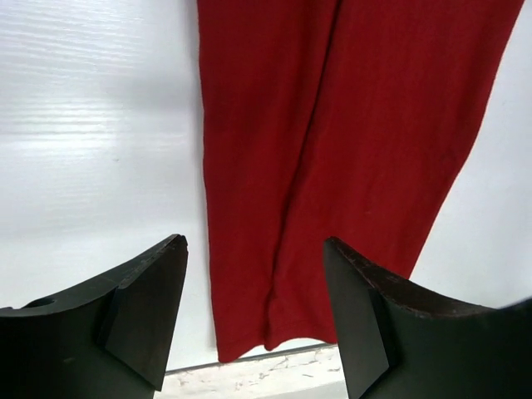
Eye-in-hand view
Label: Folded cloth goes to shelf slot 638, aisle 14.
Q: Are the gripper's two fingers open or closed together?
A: The gripper's fingers are open, with a wide gap between them.
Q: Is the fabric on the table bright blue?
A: No, the fabric is dark red.
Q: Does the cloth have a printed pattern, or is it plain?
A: The cloth is plain, with no printed pattern visible.
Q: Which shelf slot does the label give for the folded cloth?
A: Shelf slot 638
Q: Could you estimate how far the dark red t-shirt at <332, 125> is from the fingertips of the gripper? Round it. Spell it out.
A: Ten centimetres.
